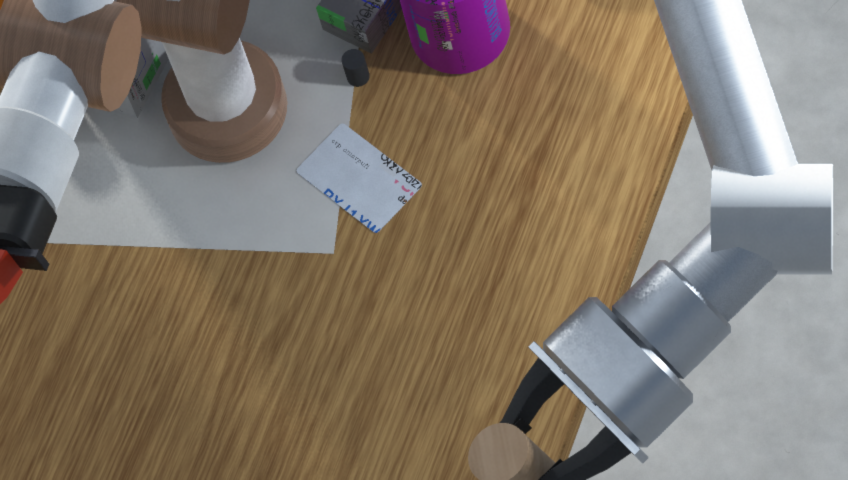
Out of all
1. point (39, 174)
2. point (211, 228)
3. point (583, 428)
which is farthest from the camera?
point (583, 428)

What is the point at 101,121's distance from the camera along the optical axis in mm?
2543

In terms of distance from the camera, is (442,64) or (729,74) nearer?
(729,74)

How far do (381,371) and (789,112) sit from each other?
1148mm

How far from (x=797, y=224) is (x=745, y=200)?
1.48 inches

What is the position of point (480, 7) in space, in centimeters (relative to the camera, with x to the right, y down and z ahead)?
(4.3, -17.5, 243.9)

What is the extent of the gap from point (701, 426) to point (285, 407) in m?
0.99

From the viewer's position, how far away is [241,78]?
2.46m

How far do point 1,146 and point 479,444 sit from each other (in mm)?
370

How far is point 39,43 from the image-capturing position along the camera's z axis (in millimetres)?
2124

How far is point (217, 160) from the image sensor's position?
8.224ft

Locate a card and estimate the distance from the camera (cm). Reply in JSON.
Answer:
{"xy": [359, 178], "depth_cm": 249.2}

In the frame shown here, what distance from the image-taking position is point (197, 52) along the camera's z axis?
2390mm

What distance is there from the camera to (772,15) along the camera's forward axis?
3517mm

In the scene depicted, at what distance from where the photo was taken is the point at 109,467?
2.42 m

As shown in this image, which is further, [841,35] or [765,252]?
[841,35]

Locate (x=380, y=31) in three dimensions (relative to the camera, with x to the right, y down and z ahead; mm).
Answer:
(-34, -163, 2534)

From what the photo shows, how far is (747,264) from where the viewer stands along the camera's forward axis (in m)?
2.14
